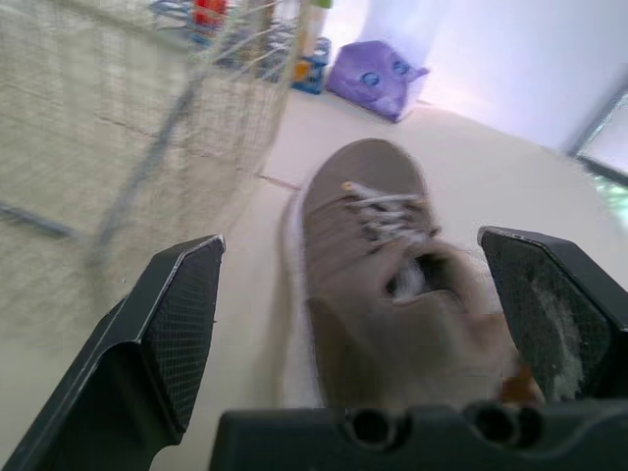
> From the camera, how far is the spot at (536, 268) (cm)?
around 7.6 cm
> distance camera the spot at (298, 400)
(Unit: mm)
around 186 mm
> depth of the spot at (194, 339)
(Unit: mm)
around 80 mm
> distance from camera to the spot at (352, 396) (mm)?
around 127 mm
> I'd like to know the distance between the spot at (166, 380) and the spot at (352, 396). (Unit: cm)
around 7.8 cm
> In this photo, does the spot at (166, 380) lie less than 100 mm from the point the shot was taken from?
yes
